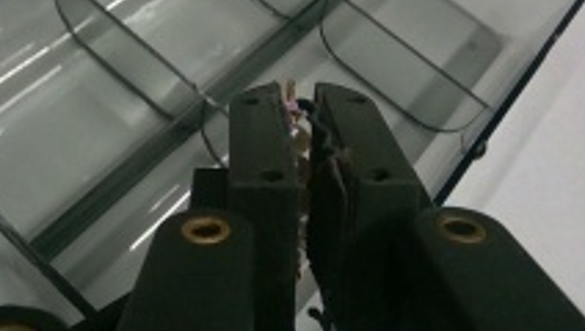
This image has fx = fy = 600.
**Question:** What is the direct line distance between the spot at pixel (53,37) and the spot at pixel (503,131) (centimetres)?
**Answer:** 15.1 cm

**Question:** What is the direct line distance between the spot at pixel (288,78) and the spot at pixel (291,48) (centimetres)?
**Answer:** 1.1 cm

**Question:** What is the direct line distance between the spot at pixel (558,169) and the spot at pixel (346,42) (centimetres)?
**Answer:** 8.3 cm

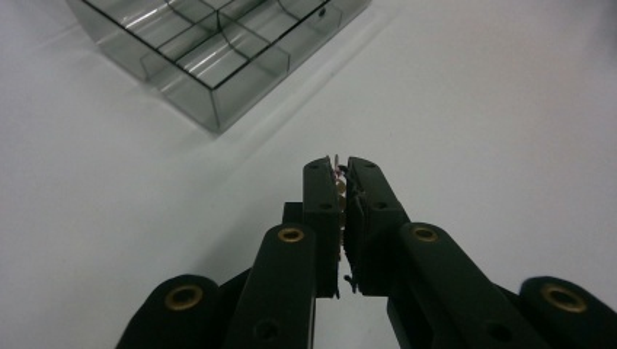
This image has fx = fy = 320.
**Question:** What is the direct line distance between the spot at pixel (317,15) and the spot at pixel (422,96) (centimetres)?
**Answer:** 9.2 cm

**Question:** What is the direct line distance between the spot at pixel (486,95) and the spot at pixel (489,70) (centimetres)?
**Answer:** 2.8 cm

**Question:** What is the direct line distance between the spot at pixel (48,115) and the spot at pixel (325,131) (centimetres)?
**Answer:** 16.5 cm

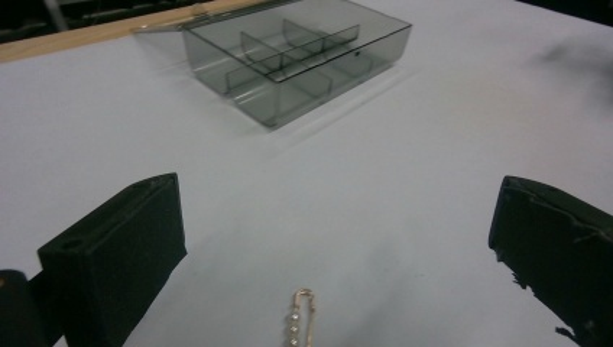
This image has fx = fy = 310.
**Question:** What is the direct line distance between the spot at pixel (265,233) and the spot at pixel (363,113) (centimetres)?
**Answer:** 14.6 cm

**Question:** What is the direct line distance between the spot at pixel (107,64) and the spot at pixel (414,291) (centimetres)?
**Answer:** 32.6 cm

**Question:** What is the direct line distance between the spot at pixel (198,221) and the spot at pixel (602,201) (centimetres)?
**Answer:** 27.5 cm

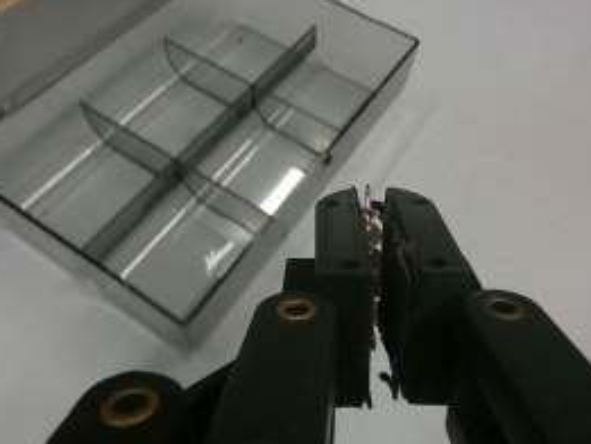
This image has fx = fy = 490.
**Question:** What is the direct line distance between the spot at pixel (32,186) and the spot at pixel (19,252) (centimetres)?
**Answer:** 3.4 cm

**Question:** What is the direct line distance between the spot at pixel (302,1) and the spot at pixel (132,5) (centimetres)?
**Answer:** 12.0 cm

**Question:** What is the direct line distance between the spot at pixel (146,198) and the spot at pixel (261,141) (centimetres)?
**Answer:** 6.7 cm

